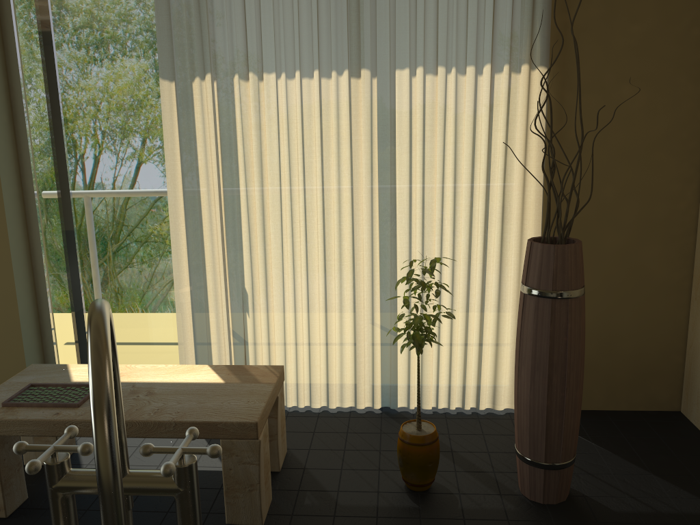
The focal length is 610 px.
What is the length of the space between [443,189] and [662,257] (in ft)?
3.49

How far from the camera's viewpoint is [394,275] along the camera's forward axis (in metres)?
2.86

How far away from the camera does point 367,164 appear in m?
2.78

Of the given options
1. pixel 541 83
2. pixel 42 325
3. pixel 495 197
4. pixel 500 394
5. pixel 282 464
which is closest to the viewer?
pixel 541 83

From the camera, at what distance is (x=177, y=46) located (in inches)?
108

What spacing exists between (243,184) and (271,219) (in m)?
0.21

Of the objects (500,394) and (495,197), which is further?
(500,394)

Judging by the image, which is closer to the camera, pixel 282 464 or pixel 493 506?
pixel 493 506

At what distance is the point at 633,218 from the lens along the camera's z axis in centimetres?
277

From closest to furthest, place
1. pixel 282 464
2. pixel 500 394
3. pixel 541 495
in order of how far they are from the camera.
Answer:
pixel 541 495
pixel 282 464
pixel 500 394

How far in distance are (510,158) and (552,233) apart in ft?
1.34

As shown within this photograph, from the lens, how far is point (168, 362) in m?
3.27

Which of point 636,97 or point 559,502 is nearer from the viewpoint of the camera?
point 559,502

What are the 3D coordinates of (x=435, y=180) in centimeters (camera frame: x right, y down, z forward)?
(39, -33, 276)

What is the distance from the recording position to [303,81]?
272cm

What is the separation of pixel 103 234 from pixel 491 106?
2.04 metres

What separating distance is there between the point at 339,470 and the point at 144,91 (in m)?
2.01

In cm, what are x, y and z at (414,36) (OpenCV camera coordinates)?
(28, -94, 264)

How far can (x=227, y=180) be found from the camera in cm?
284

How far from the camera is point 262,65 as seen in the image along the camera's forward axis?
2711mm

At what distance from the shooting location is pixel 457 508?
87.7 inches

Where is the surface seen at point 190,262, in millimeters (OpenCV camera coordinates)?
(-774, 46, 2940)

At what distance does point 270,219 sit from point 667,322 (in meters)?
1.94
